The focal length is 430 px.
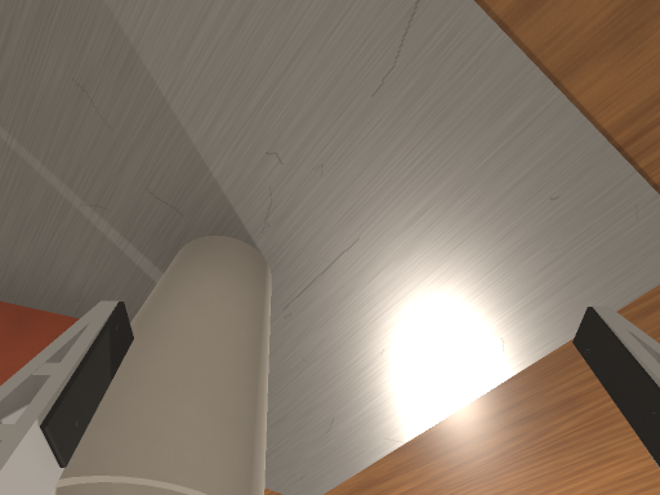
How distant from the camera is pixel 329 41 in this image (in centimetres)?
14.9

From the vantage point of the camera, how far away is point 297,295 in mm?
218

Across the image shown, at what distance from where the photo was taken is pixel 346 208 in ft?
0.617

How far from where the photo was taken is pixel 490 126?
167 mm

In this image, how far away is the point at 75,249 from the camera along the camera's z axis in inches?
7.91

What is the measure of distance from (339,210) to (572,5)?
4.32 inches

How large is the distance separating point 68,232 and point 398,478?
11.07 inches

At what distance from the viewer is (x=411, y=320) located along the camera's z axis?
0.227 metres

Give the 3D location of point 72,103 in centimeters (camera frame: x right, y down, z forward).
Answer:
(-9.6, -5.4, 16.2)

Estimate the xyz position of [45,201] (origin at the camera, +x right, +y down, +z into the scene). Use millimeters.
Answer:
(-122, -20, 186)

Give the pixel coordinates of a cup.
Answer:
(187, 384)

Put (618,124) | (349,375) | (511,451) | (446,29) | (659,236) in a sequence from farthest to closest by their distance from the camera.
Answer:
(511,451), (349,375), (659,236), (618,124), (446,29)

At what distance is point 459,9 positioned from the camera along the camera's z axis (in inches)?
5.66

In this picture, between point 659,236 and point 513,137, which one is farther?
point 659,236

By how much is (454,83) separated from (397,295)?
104 millimetres

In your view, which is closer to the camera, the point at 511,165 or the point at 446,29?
the point at 446,29

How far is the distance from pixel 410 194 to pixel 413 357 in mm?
105

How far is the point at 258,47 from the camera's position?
150mm
